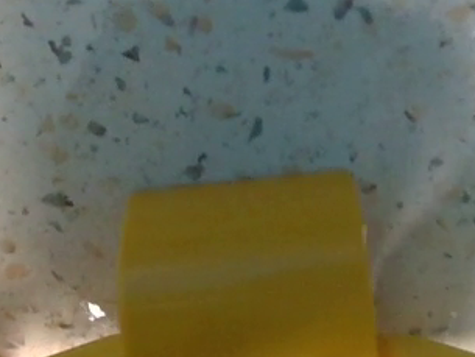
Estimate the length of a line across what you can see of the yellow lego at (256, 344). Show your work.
True span ≈ 3.1 cm
Opposite edges: (127, 353), (374, 337)
Apparent span = sqrt((374 - 127)^2 + (353 - 337)^2) = 248 px
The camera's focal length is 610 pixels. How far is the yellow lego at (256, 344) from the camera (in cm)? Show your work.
Depth = focal length * true span / apparent span = 610 * 3.1 / 248 = 7.6 cm
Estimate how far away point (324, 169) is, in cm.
8.5
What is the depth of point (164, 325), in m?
0.075
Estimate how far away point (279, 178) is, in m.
0.085
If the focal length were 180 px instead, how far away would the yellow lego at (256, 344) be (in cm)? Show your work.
Depth = focal length * true span / apparent span = 180 * 3.1 / 248 = 2.2 cm
